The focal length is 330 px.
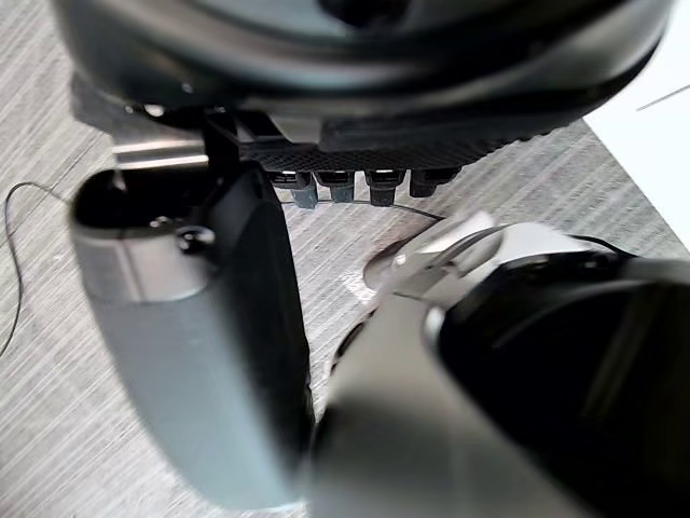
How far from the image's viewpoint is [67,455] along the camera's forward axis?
2.458 ft

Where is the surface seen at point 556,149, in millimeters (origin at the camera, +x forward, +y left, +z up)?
(602, -376, 210)

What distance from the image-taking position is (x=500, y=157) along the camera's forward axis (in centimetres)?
60.2

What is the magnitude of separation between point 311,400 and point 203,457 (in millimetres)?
26

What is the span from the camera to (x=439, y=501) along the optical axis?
0.198 feet

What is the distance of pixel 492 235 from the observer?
153 millimetres

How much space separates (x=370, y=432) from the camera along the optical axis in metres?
0.075

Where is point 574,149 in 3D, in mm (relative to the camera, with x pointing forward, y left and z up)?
(601, -407, 210)

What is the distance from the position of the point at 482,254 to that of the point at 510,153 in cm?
56.8

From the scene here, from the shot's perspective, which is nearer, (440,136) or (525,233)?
(440,136)

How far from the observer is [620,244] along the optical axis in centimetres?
62.1

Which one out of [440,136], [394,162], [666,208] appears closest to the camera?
[440,136]

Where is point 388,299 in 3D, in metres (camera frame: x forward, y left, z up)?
(0.114, -0.013, -0.012)

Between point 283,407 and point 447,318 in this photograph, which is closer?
point 283,407

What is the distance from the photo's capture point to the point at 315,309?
665 millimetres

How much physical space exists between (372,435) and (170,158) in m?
0.068

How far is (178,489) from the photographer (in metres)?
0.745

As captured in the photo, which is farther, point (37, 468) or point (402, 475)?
point (37, 468)

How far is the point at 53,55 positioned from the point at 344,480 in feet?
3.178

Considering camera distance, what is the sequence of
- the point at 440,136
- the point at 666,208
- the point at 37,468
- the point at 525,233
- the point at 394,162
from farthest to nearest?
the point at 37,468 → the point at 666,208 → the point at 525,233 → the point at 394,162 → the point at 440,136

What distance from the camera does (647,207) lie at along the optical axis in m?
0.610

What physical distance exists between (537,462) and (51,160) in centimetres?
93.6
